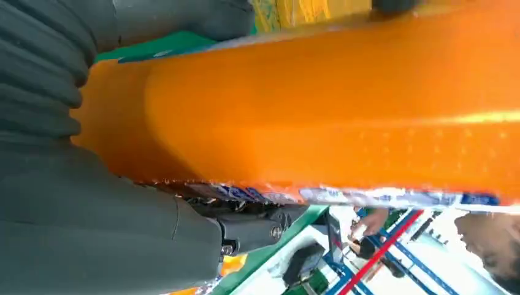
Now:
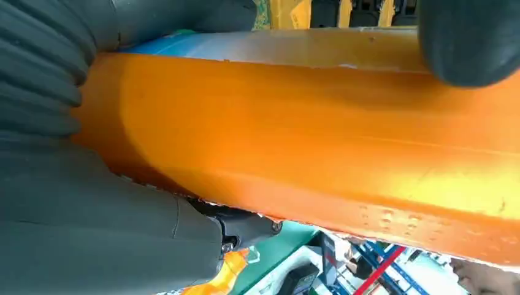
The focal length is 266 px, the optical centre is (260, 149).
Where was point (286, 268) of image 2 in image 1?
[293, 248]
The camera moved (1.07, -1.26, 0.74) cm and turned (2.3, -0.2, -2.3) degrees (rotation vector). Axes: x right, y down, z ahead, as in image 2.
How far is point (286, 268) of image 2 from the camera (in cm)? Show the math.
In image 1: (293, 248)
Lens distortion: small
With the camera's turn undone = (293, 248) rotated by (-2.3, 0.2, 2.3) degrees = (290, 262)
Disparity in y = 262 - 268 = -6 px, too small to triangulate
Depth ~ 65.1 cm
